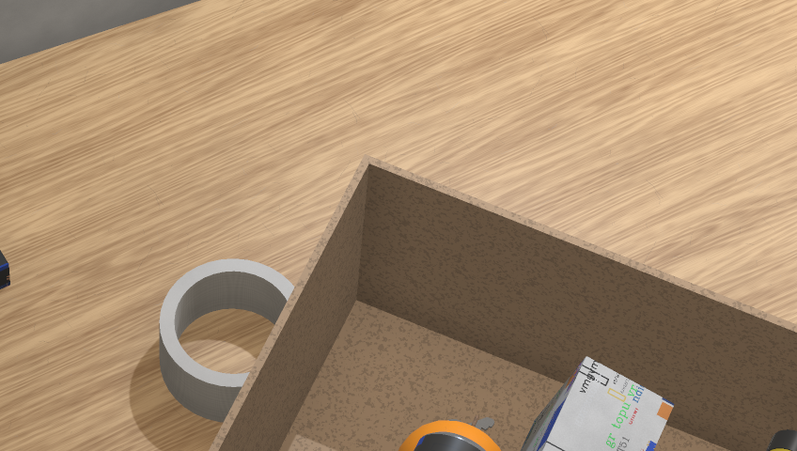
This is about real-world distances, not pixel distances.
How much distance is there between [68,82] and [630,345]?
447 millimetres

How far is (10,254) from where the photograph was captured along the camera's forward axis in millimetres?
2310

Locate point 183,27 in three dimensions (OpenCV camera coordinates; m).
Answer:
(-0.148, -0.137, 2.414)

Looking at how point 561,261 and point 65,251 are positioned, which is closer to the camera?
point 561,261

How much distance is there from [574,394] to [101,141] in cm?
41.1

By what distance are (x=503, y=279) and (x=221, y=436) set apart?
0.245m

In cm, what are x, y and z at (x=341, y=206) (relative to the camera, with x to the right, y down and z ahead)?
(-3.5, -1.2, 214.4)

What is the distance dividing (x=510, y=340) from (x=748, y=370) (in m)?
0.171

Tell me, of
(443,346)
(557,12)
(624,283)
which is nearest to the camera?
(624,283)

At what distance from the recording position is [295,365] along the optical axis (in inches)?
85.99

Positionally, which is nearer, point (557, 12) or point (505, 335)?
point (505, 335)

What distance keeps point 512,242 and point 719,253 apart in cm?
22.7

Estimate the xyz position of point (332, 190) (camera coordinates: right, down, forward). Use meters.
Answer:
(-0.045, -0.024, 2.351)

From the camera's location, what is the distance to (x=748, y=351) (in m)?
2.156

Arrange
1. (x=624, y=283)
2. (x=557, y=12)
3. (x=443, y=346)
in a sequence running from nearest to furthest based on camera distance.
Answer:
(x=624, y=283) < (x=443, y=346) < (x=557, y=12)

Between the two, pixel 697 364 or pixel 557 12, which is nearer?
pixel 697 364

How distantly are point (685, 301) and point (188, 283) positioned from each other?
33.1cm

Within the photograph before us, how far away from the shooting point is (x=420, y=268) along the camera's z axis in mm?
2237

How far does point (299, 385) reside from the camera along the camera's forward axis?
87.51 inches

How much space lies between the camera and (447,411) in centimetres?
226.4

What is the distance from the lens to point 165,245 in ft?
7.613

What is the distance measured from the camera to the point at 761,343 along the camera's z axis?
214.2 cm

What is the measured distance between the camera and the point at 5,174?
7.685ft
